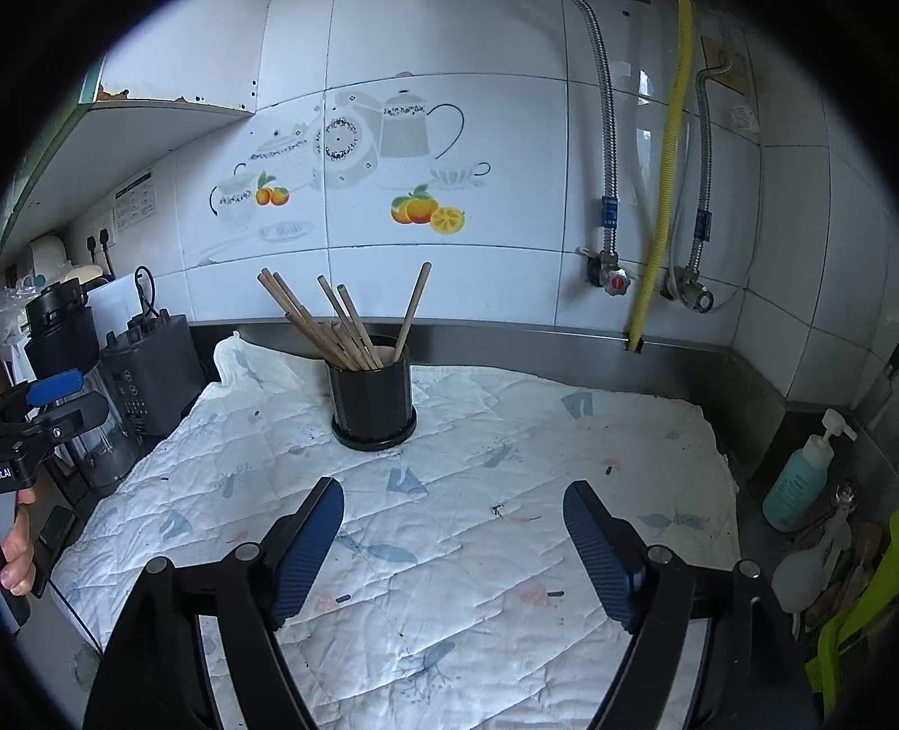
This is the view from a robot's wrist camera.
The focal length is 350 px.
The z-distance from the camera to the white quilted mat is 10 inches.
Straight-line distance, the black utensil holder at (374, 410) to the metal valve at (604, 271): 13 inches.
